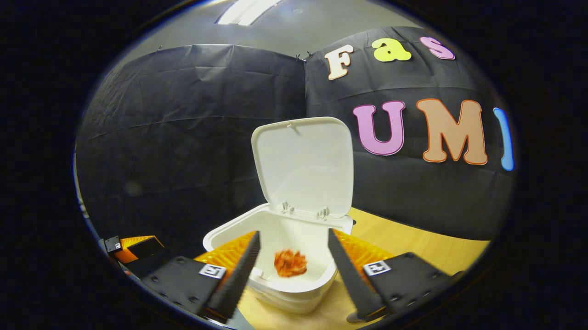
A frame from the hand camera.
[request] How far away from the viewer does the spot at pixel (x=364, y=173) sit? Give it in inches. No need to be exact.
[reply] 30
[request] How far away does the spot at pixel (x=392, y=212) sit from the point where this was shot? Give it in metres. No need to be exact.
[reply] 0.61
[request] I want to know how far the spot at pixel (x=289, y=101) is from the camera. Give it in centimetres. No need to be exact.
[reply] 111
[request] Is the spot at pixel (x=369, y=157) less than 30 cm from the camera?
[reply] nope
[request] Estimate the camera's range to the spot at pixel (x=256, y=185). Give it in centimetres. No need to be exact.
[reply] 121
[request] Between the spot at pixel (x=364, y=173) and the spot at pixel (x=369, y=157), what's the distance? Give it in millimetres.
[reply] 100
